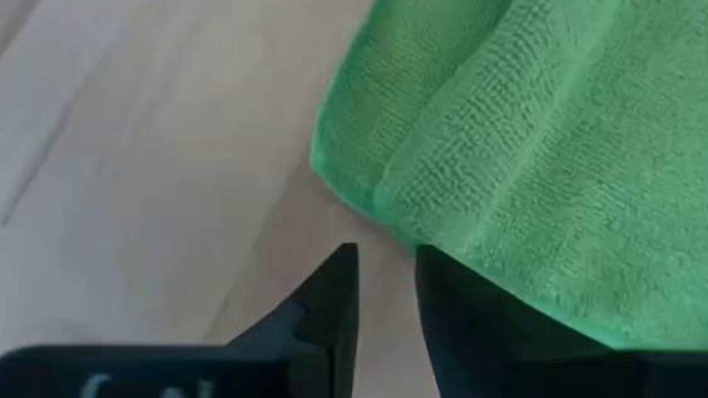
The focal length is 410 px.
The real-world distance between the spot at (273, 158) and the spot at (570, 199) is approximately 9.1 centimetres.
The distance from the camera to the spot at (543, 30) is 12.0 centimetres.
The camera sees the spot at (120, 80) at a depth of 11.9 centimetres.
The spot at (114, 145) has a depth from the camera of 11.7 centimetres.
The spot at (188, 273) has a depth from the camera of 11.7 centimetres.
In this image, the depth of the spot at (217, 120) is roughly 12.2 centimetres.
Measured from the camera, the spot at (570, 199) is 12.5 centimetres away.
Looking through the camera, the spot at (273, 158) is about 12.3 centimetres away.
